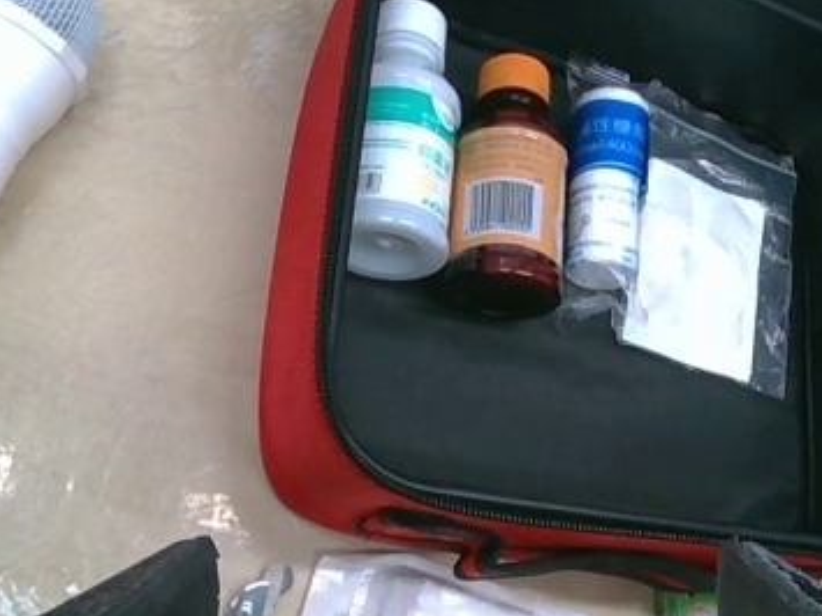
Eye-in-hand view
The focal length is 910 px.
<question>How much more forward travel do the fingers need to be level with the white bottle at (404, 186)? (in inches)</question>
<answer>6.9</answer>
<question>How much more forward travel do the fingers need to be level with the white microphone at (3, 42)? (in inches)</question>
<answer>7.0</answer>
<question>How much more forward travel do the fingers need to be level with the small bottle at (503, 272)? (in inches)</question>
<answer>6.5</answer>
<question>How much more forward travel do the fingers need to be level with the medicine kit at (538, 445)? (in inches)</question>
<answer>5.6</answer>
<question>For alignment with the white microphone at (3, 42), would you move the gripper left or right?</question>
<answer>left</answer>
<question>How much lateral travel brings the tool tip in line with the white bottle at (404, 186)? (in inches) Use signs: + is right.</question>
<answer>-1.1</answer>
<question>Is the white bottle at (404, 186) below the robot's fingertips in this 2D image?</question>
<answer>no</answer>
